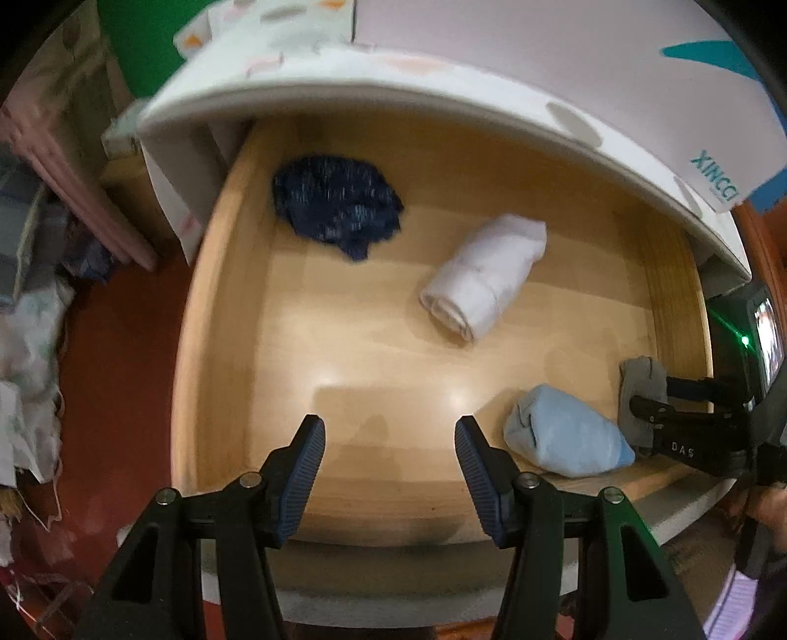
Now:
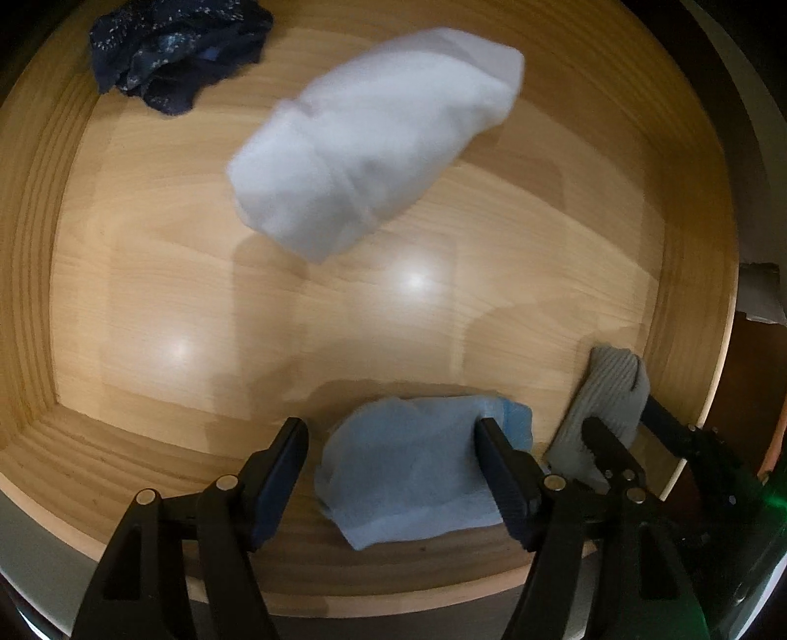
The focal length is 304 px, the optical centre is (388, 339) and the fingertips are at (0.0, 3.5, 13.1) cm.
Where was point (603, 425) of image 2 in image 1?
[646, 399]
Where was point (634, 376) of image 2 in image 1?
[649, 370]
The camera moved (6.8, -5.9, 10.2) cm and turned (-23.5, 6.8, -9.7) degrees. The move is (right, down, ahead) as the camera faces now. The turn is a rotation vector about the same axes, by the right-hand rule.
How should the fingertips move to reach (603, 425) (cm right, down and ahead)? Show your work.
In image 1: (646, 399)
Lens distortion: too large to triangulate
Estimated depth ≈ 14.4 cm
Right of the camera ≈ 12.9 cm
Down from the camera ≈ 5.2 cm
From the fingertips = (right, down, depth) - fingertips = (12.9, 5.2, 14.4) - (0.0, 3.5, 13.1) = (12.9, 1.7, 1.3) cm
Between the fingers? no
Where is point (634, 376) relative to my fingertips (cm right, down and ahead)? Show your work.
In image 1: (649, 370)
Lens distortion: too large to triangulate
Estimated depth ≈ 14.3 cm
Right of the camera ≈ 15.4 cm
Down from the camera ≈ 2.3 cm
From the fingertips = (right, down, depth) - fingertips = (15.4, 2.3, 14.3) - (0.0, 3.5, 13.1) = (15.4, -1.2, 1.2) cm
Between the fingers? no
